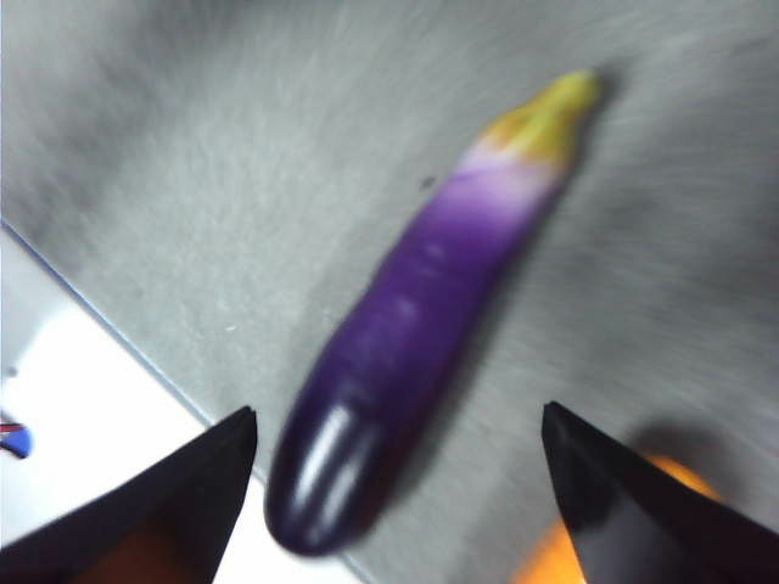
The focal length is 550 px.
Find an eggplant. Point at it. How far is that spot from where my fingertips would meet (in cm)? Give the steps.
Where the fingertips would meet: pixel (403, 422), depth ≈ 12.3 cm
Eggplant: pixel (414, 330), depth ≈ 18.6 cm
Forward = object depth - fingertip depth = 18.6 - 12.3 = 6.3 cm
Right of the fingertips ≈ 0.4 cm
Down from the fingertips ≈ -1.6 cm
Straight-line distance = √(forward² + right² + down²) = √(6.3² + 0.4² + (-1.6)²) = 6.5 cm
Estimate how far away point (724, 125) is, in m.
0.184
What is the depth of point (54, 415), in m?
0.291
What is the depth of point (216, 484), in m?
0.100
